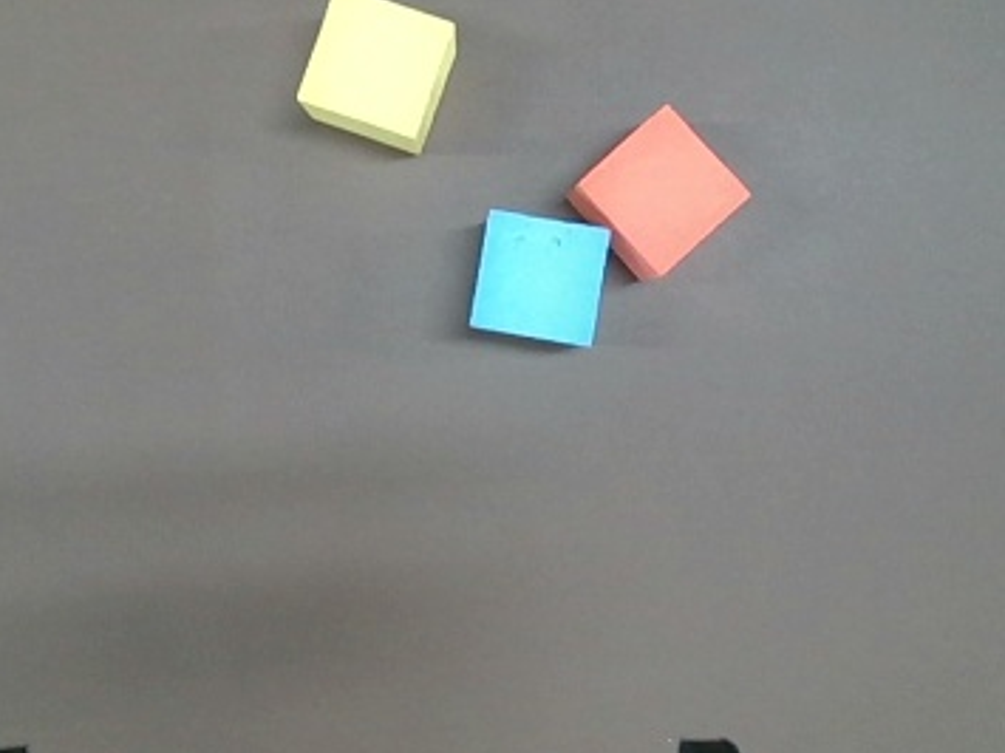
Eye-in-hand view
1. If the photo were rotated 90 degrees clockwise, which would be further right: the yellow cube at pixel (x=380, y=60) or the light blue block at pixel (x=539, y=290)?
the yellow cube
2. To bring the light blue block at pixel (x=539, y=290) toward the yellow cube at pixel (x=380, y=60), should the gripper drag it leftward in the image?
yes
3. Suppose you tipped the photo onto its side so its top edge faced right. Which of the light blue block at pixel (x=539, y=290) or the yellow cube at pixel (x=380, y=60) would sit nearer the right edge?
the yellow cube
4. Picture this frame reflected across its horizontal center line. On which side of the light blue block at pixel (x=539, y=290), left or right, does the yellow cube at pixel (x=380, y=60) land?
left
